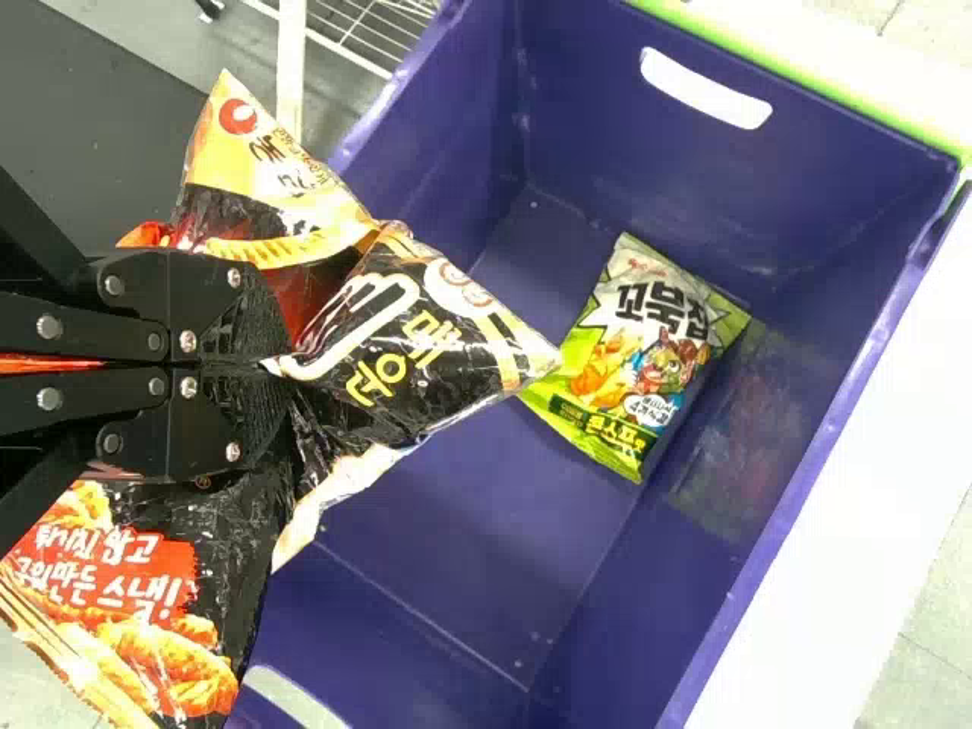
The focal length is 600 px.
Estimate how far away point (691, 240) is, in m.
0.35
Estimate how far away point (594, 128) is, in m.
0.32
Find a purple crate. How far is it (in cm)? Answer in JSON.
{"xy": [600, 128], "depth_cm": 31.5}
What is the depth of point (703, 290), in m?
0.36
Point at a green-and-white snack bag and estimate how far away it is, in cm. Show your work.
Pixel: (646, 354)
Edges: (572, 444), (689, 273)
Apparent span = sqrt((689 - 572)**2 + (444 - 273)**2) = 207 px
Physical span ~ 12.6 cm
Distance = focal length * physical span / apparent span = 600 * 12.6 / 207 = 36.5 cm
